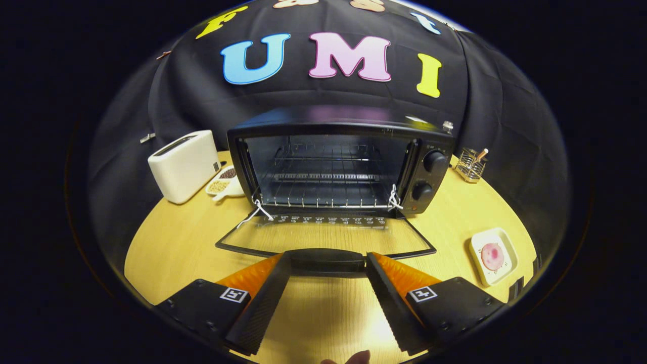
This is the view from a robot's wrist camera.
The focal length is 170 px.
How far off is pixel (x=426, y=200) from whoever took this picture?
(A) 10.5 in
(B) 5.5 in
(A)
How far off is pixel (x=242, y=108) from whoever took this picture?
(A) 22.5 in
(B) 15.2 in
(A)
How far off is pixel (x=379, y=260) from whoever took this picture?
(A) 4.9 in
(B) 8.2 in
(A)
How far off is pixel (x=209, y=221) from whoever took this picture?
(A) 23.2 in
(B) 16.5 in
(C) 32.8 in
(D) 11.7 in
(D)
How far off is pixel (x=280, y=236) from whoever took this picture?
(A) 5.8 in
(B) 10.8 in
(B)
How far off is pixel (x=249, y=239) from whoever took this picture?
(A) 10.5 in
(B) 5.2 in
(A)
